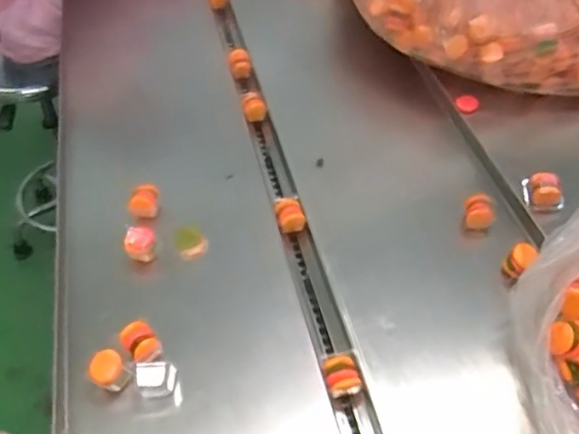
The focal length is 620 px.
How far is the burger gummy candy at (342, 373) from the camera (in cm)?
56.9
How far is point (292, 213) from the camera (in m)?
0.684
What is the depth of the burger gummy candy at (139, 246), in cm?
64.6
